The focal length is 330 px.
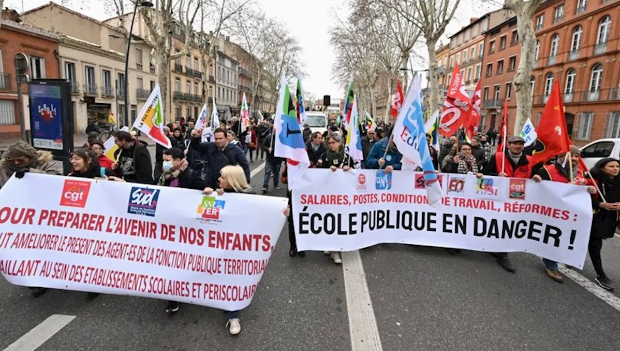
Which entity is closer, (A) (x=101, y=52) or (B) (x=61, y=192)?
(B) (x=61, y=192)

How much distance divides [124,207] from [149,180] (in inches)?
69.4

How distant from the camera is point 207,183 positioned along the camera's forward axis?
4.40 meters

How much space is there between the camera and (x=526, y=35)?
11354 millimetres

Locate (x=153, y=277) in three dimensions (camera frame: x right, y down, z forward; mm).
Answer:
(-1379, 894, 2922)

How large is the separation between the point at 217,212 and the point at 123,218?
0.89 metres

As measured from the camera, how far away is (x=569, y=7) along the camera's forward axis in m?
30.4

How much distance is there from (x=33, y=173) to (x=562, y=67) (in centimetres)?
3936

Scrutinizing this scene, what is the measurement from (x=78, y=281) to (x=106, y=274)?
0.28 meters

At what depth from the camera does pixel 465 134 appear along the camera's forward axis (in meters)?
8.61

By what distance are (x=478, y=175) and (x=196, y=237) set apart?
3.69 meters

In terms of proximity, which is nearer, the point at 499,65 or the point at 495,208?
the point at 495,208

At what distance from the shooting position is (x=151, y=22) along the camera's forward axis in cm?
1756

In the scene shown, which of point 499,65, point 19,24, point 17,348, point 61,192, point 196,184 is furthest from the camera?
point 499,65

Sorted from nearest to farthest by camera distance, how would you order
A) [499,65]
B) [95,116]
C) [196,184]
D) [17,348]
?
[17,348] → [196,184] → [95,116] → [499,65]

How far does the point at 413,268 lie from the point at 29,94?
829cm

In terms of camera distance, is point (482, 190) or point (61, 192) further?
point (482, 190)

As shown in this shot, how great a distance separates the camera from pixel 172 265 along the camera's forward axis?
9.63ft

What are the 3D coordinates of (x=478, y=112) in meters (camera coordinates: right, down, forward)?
(4.15, -1.55, 8.31)

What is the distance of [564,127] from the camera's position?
409 cm

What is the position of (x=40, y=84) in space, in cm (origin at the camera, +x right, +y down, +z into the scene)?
(-573, -192, 705)

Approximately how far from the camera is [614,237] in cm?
592

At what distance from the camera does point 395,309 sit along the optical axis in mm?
3193
